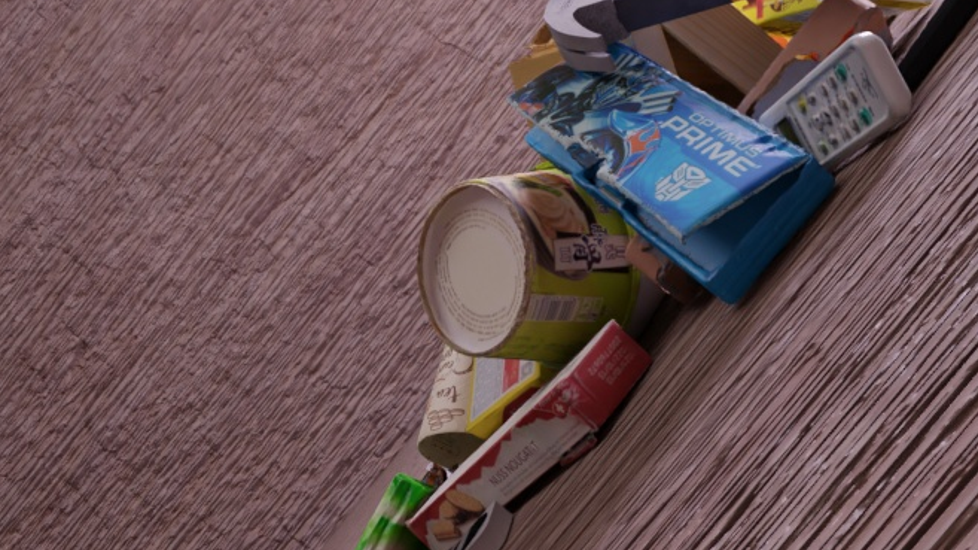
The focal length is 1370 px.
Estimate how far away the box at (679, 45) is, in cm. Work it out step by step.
Opposite edges: (529, 41), (773, 60)
Actual size ≈ 18.7 cm
Size in the image = √((773 - 529)² + (60 - 41)²) = 245 px
Depth = focal length · actual size / size in the image = 1370 · 18.7 / 245 = 104.6 cm
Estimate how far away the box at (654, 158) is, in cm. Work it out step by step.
Opposite edges: (551, 66), (781, 251)
Actual size ≈ 17.5 cm
Size in the image = √((781 - 551)² + (251 - 66)²) = 295 px
Depth = focal length · actual size / size in the image = 1370 · 17.5 / 295 = 81.3 cm
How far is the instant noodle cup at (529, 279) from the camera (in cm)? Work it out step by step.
Opposite edges: (417, 275), (641, 275)
Actual size ≈ 15.2 cm
Size in the image = 641 - 417 = 224 px
Depth = focal length · actual size / size in the image = 1370 · 15.2 / 224 = 93.0 cm
